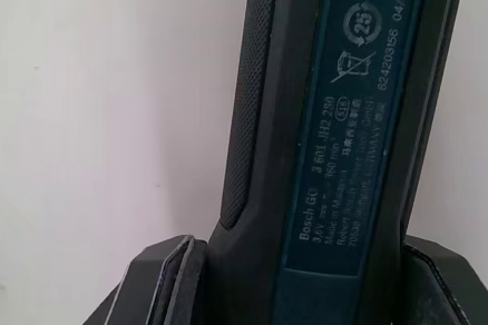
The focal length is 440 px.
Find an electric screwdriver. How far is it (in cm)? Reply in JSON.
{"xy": [348, 31], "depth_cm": 6.3}
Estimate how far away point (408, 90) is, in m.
0.066
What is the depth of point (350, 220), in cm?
6.9
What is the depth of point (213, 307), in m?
0.080
